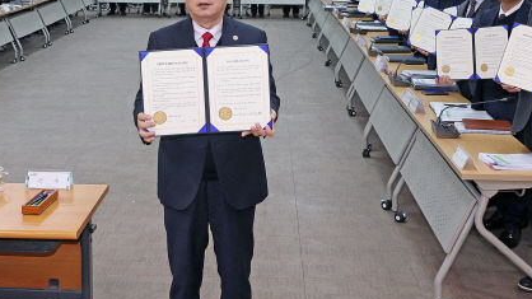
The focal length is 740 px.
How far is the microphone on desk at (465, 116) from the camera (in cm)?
364.4
